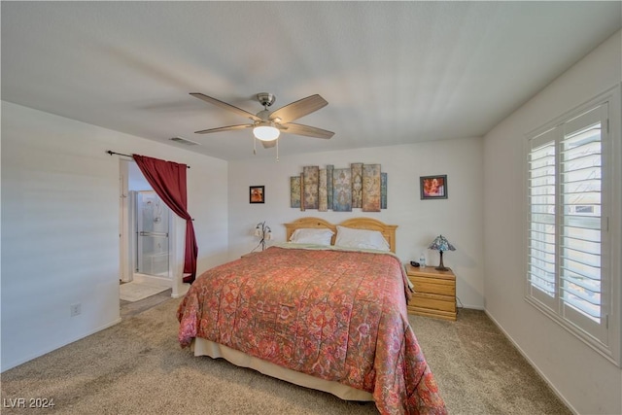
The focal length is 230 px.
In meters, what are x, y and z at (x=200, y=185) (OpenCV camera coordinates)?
(-1.98, -0.40, 4.08)

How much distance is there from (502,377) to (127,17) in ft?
11.5

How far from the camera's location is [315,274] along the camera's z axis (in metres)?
2.08

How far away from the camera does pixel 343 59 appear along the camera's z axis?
4.84 ft

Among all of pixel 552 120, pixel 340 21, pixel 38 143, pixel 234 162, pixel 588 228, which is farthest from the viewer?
pixel 234 162

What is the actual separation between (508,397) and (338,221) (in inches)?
105

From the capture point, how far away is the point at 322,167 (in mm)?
3971

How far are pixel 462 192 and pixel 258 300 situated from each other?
10.1 ft

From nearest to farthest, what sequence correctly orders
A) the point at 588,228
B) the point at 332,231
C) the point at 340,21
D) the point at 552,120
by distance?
1. the point at 340,21
2. the point at 588,228
3. the point at 552,120
4. the point at 332,231

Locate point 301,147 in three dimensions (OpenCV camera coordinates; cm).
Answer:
(-15, -97, 364)

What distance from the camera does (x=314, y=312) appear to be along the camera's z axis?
165cm

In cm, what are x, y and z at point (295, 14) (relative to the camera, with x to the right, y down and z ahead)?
(-7, -96, 112)

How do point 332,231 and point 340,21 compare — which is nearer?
point 340,21

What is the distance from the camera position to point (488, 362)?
2.04 metres

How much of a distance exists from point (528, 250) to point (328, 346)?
1981 millimetres

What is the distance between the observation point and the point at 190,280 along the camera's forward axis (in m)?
3.69

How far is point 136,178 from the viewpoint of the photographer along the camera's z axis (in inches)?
174

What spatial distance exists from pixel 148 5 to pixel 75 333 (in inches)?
126

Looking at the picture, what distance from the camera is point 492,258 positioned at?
2832mm

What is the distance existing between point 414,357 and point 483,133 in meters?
2.96

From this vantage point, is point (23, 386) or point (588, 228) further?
point (23, 386)

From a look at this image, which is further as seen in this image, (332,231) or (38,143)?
(332,231)

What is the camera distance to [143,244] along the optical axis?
4594mm
